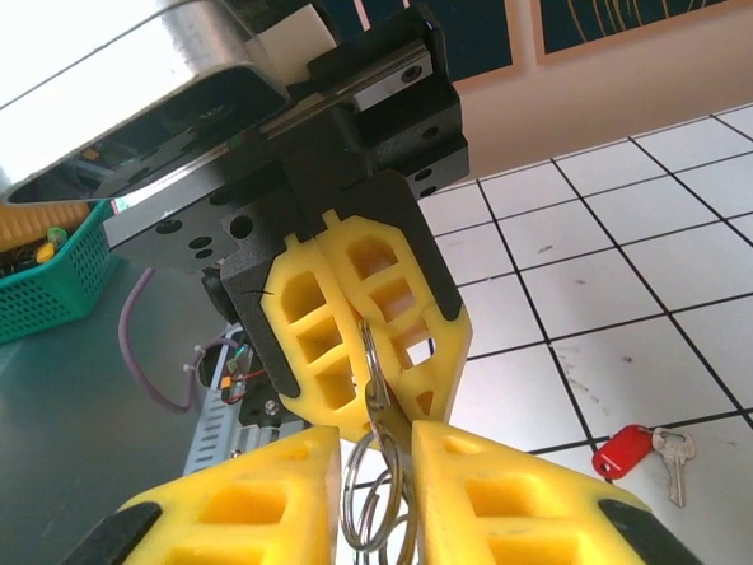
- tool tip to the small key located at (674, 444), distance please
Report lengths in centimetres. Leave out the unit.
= 32.6
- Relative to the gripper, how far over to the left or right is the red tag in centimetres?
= right by 17.7
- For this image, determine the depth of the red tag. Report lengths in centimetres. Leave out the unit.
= 33.9
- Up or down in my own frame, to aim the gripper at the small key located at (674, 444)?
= down
